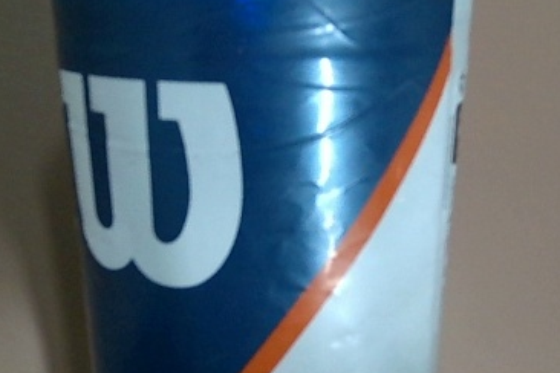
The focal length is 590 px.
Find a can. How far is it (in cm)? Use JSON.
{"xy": [265, 197], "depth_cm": 8.9}
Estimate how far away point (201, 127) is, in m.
0.09
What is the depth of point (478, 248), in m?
0.25
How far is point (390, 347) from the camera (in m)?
0.10
